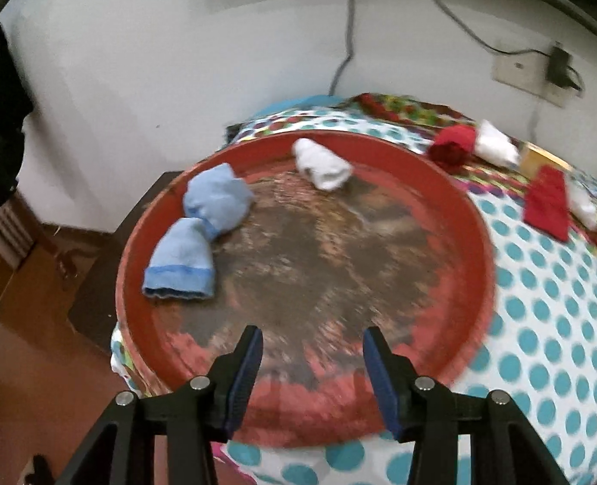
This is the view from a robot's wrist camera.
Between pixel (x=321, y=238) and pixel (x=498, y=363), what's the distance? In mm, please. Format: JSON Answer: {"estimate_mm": 187}
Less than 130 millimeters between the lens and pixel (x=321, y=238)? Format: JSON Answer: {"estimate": false}
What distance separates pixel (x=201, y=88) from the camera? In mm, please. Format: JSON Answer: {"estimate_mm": 472}
